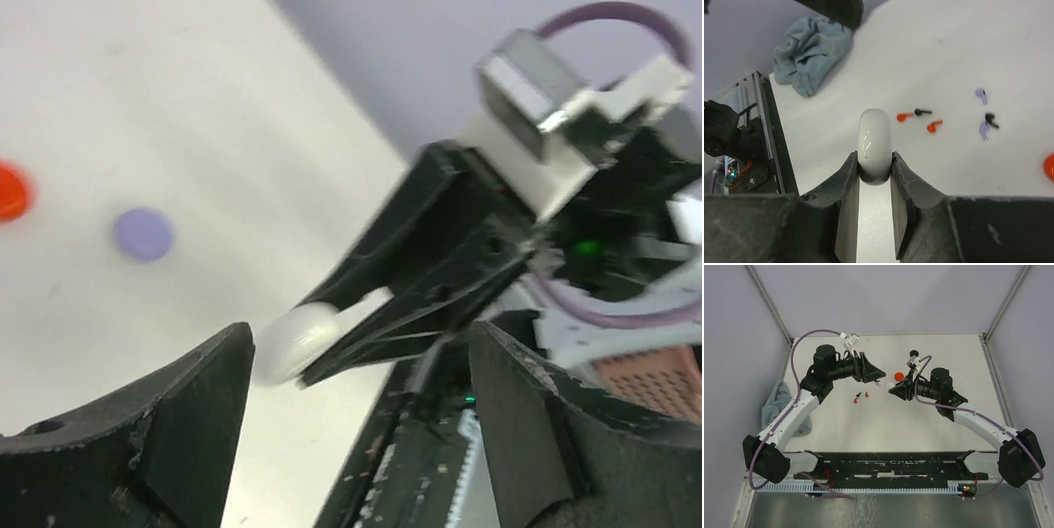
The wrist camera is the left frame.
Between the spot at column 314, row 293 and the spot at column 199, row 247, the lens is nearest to the spot at column 314, row 293.
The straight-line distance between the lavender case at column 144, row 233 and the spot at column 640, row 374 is 86.2 cm.
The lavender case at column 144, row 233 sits 43.2 cm from the camera.
